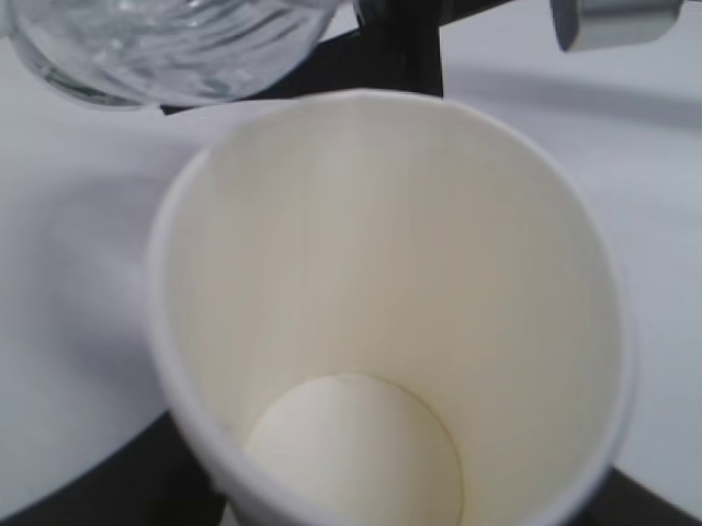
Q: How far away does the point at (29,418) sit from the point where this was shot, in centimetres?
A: 16.9 centimetres.
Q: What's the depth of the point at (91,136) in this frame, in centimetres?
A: 30.9 centimetres.
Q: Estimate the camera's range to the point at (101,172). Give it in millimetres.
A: 280 millimetres.
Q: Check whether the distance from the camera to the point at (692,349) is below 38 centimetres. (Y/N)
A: Y.
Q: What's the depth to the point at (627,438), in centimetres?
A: 16.6 centimetres.
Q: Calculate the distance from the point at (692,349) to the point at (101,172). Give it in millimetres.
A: 275 millimetres.
